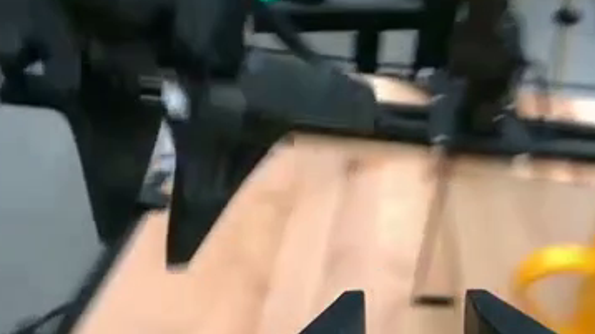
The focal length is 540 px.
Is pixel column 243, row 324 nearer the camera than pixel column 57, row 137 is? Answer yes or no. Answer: yes
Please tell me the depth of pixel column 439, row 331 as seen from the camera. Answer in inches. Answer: Somewhere near 17.9 in.
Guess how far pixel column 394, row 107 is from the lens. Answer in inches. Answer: Looks like 29.1 in.
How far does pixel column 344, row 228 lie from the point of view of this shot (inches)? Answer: 22.3 in from the camera.
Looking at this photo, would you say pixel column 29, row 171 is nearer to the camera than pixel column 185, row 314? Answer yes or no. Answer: no
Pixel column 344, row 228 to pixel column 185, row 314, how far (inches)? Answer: About 7.2 in, straight-line.
